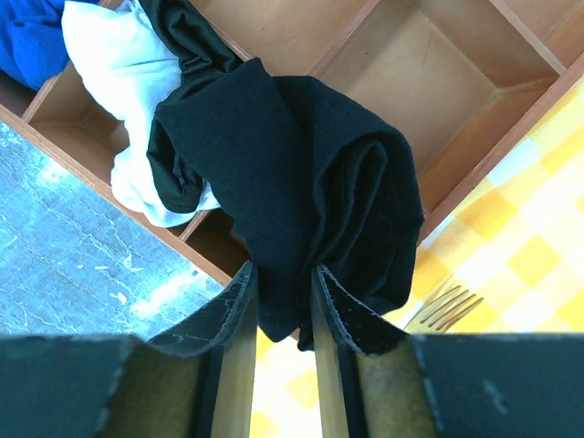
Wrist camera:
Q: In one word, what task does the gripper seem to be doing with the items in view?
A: Sorting
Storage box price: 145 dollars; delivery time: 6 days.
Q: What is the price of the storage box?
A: The storage box costs 145 dollars.
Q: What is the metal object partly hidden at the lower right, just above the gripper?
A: A fork
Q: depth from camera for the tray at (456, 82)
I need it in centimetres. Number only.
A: 19.6
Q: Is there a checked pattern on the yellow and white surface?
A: Yes, the yellow and white surface has a checked pattern.
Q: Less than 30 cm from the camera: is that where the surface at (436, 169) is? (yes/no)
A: yes
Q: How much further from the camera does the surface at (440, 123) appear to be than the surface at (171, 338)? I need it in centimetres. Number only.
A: 12.8
